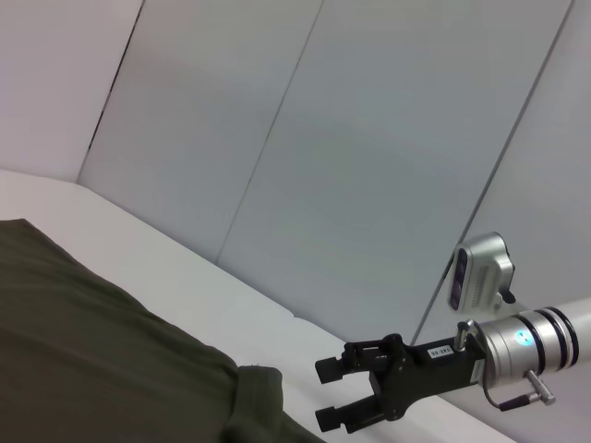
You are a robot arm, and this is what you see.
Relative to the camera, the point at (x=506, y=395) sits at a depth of 796 millimeters.
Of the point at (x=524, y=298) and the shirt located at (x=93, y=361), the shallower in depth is the shirt located at (x=93, y=361).
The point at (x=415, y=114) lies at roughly 874 millimeters from the camera.
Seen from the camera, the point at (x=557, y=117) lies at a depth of 788 millimeters.
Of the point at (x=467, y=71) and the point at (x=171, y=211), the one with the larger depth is the point at (x=171, y=211).
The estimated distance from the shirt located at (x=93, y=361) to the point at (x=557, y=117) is 671 millimeters.
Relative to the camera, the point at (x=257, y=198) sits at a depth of 989 millimeters.
